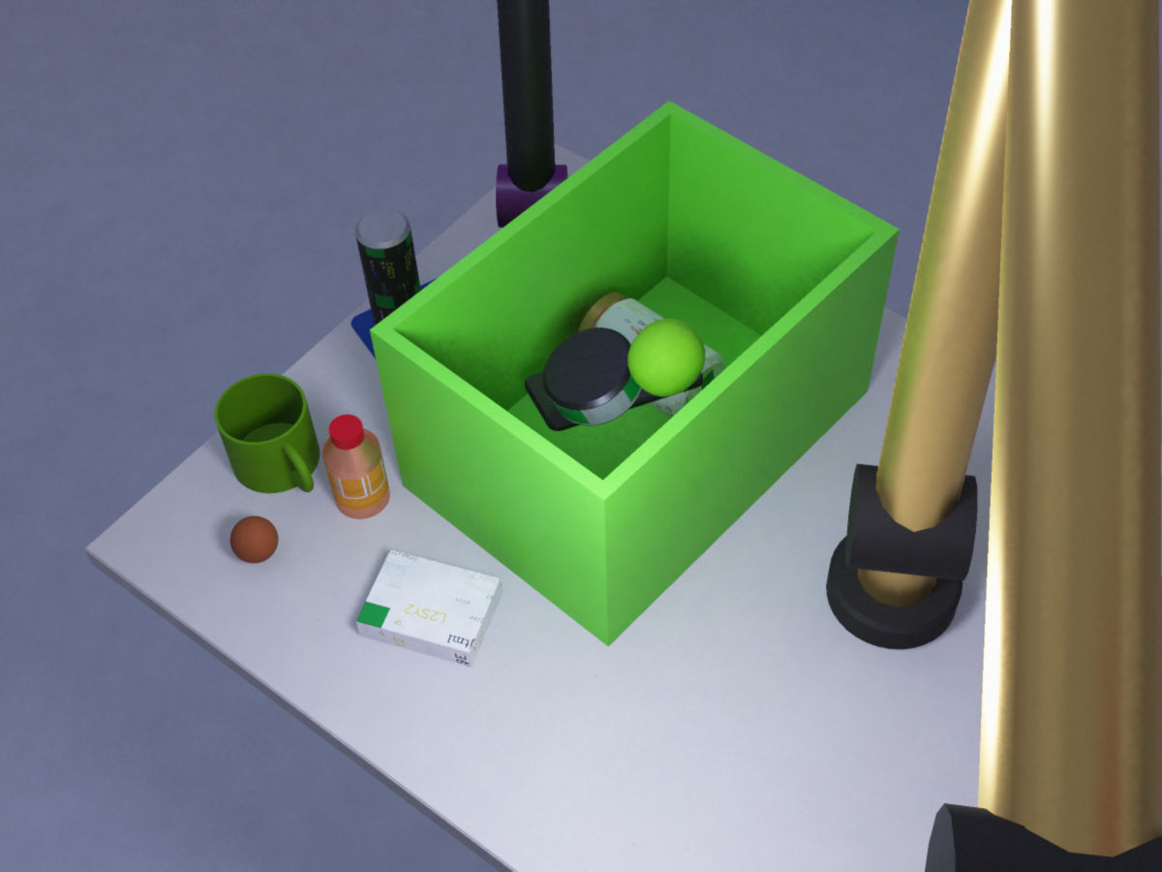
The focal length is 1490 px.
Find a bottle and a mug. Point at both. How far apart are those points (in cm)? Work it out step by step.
Bottle: at (355, 468), depth ≈ 132.4 cm
Mug: at (266, 420), depth ≈ 144.3 cm
Offset in the image plane ≈ 11.3 cm
Depth offset = 144.3 − 132.4 = 11.9 cm
Total distance = √(offset in the image plane² + depth offset²) = √(11.3² + 11.9²) = 16.4 cm
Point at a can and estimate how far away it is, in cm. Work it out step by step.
Location: (387, 261)
Opposite edges: (363, 270), (415, 259)
Size in the image = √((415 − 363)² + (270 − 259)²) = 53 px
True size ≈ 5.1 cm
Depth = focal length × true size / size in the image = 1490 × 5.1 / 53 = 143.4 cm
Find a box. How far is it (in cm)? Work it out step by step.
Location: (430, 607)
Opposite edges: (371, 590), (489, 623)
Size in the image = √((489 − 371)² + (623 − 590)²) = 123 px
True size ≈ 10.9 cm
Depth = focal length × true size / size in the image = 1490 × 10.9 / 123 = 132.0 cm
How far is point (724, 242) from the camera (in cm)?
144.9
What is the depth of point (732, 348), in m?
1.493
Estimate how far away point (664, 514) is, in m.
1.227
